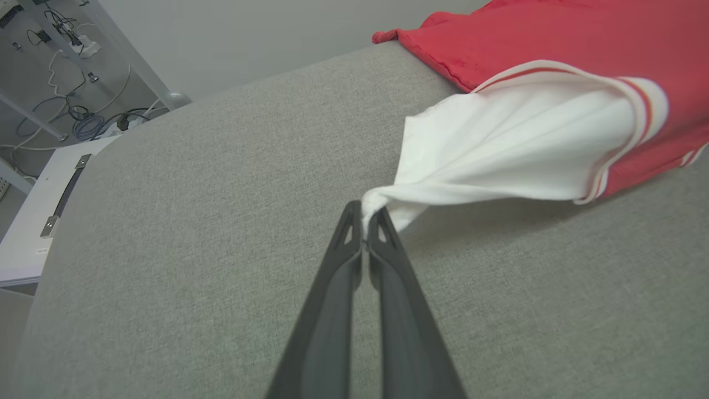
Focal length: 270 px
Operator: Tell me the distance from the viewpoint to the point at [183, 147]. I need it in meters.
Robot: 0.271 meters
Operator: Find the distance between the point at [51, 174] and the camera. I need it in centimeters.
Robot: 57.5 centimeters
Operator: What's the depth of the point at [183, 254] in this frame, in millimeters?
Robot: 204 millimeters
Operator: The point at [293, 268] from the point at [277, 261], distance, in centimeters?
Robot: 1.3 centimeters
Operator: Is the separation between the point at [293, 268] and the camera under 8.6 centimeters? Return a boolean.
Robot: false
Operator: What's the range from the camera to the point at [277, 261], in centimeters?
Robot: 18.7 centimeters
